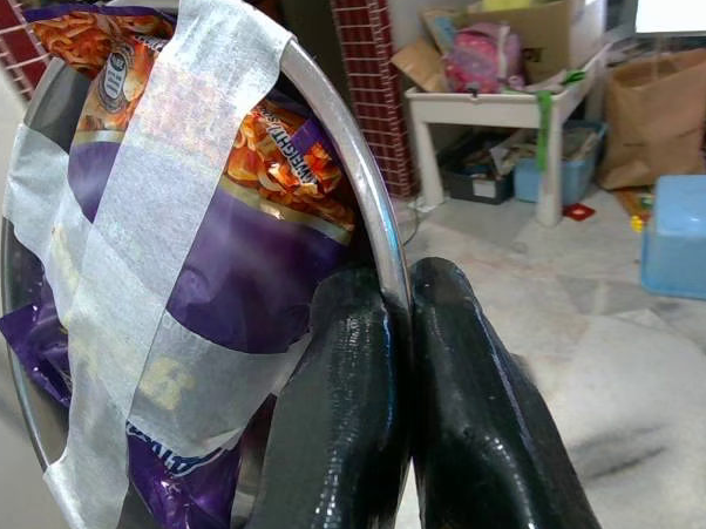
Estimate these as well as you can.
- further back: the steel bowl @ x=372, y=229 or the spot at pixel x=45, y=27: The spot at pixel x=45, y=27
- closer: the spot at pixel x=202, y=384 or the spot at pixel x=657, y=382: The spot at pixel x=202, y=384
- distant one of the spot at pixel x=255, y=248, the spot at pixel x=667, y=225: The spot at pixel x=667, y=225
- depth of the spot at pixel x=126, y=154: 12 centimeters
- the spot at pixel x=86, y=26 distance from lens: 12 centimeters
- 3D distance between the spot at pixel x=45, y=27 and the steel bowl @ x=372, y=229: 10 centimeters
